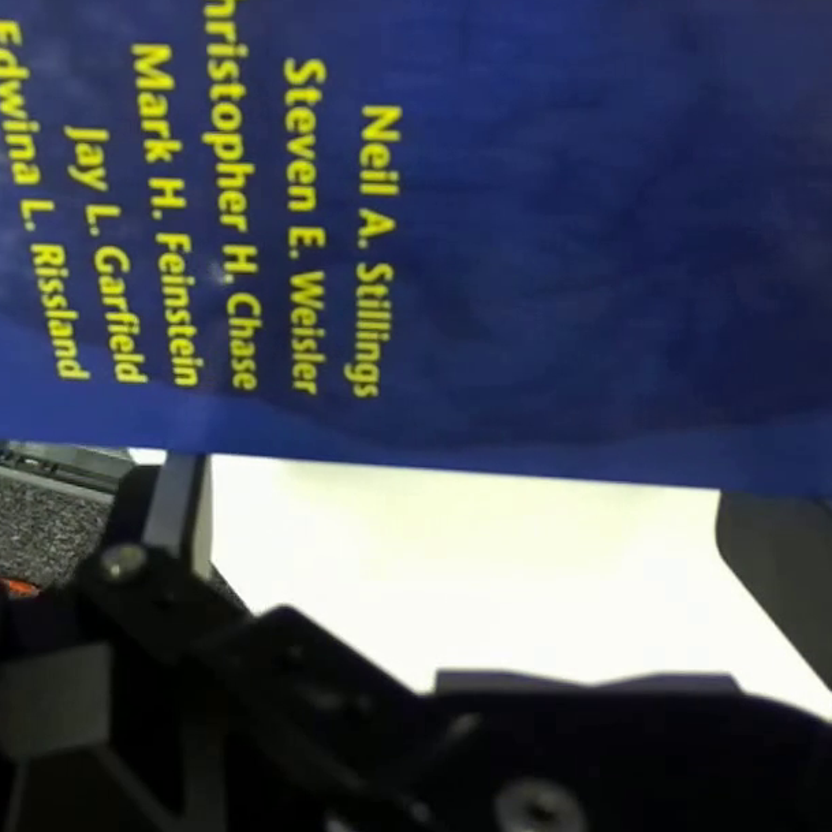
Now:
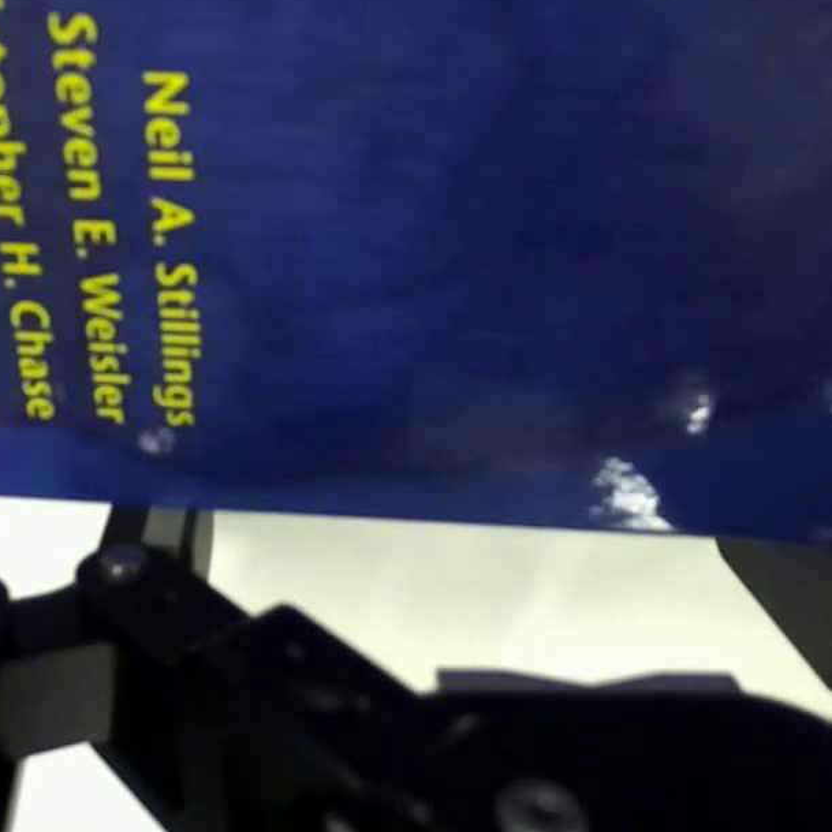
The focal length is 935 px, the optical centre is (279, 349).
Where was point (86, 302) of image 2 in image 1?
moved
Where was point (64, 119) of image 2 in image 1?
moved
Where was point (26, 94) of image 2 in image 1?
moved
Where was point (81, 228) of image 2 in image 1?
moved
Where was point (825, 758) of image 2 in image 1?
on the gripper
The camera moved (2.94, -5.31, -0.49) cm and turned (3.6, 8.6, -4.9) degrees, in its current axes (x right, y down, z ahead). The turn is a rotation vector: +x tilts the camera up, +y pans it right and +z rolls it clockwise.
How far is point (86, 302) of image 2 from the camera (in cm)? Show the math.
In image 1: it moved, so can't triangulate
Estimated depth ≈ 10.7 cm
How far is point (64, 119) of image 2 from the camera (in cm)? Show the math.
In image 1: it moved, so can't triangulate
Estimated depth ≈ 9.6 cm
